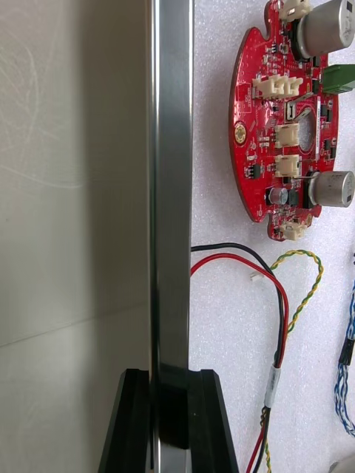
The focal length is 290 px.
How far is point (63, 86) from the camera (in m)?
0.10
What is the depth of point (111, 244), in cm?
12.0
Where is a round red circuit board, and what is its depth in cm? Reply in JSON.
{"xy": [259, 120], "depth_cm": 14.4}
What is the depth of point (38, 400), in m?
0.12
